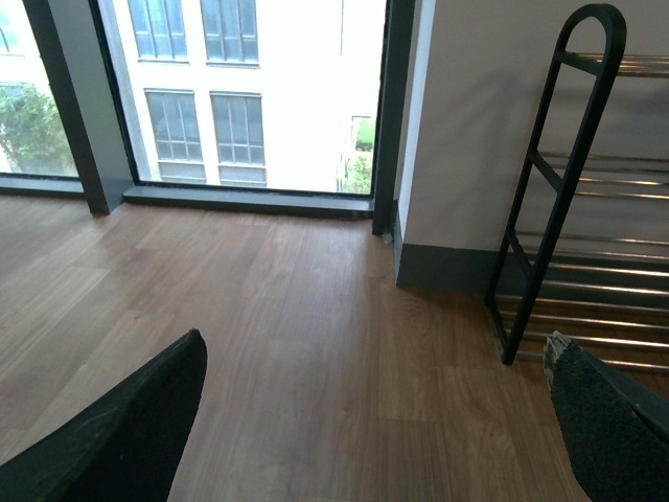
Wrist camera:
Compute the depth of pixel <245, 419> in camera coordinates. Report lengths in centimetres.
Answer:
66.2
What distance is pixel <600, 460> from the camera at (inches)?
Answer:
3.1
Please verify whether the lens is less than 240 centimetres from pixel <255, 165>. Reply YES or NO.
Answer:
YES
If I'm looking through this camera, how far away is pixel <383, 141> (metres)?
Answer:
1.092
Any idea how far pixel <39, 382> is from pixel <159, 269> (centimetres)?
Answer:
36.1
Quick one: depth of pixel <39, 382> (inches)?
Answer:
28.4
